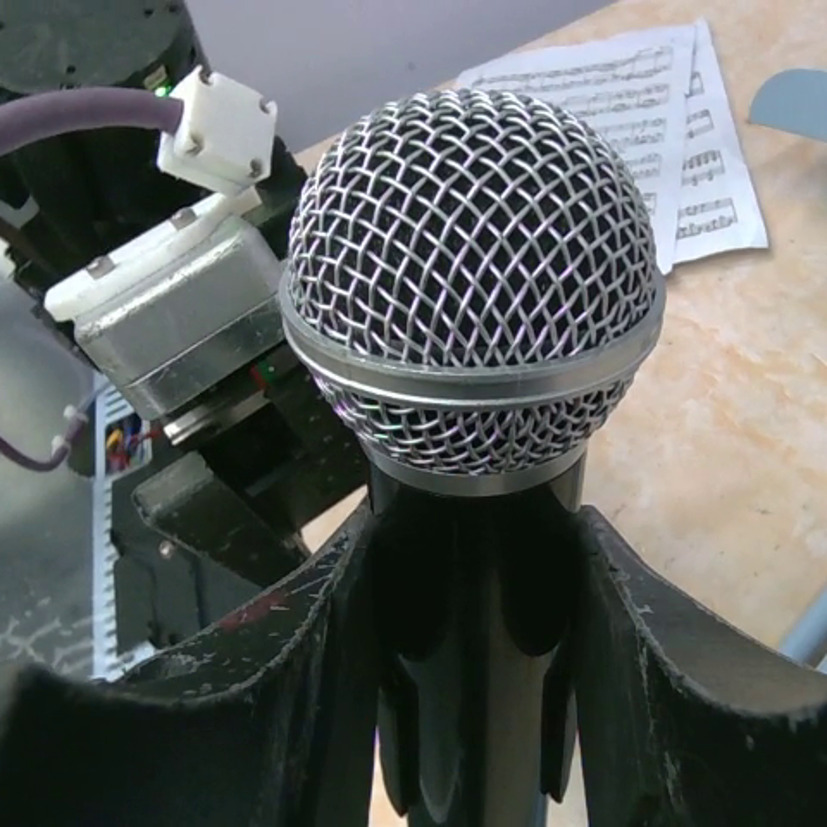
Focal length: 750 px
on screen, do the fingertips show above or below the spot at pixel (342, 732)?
Above.

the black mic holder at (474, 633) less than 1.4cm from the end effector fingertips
No.

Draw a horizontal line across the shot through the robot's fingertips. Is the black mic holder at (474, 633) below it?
Yes.

